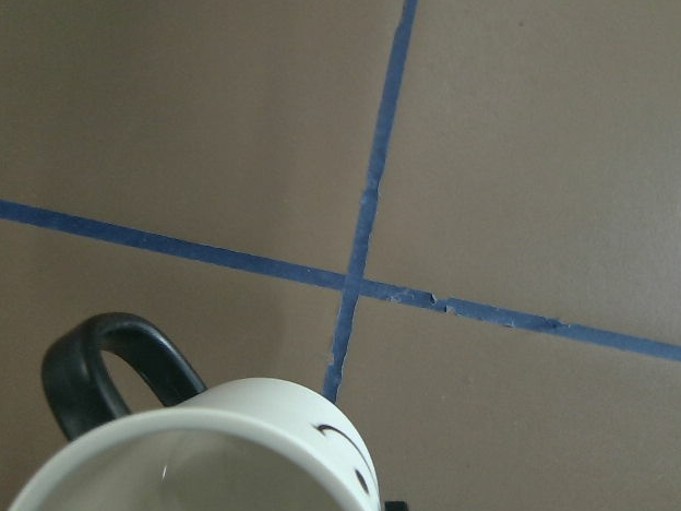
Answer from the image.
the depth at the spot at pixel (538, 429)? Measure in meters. around 0.304 m
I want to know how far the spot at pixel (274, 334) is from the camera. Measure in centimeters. around 28.7 cm
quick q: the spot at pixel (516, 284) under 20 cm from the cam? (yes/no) no
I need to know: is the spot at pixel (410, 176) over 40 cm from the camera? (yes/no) no
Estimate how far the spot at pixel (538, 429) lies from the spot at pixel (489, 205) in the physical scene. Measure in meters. around 0.138 m
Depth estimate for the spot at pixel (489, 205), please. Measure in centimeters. around 30.8 cm
